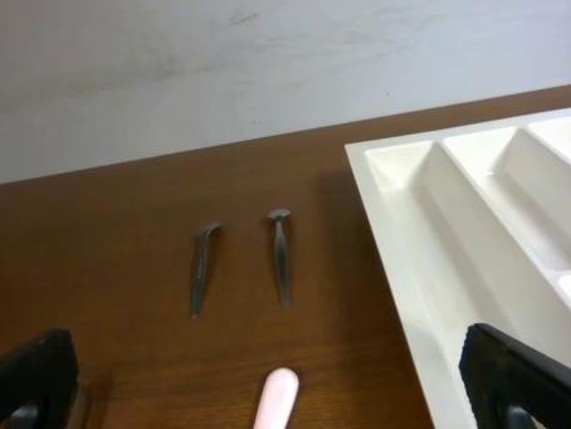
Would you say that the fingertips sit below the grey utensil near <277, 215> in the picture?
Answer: yes
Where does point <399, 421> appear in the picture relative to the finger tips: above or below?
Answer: below
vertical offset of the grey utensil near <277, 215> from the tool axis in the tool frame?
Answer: 12.9 cm down
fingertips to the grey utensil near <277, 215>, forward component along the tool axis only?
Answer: 31.1 cm
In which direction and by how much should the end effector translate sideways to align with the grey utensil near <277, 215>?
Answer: 0.5 cm right
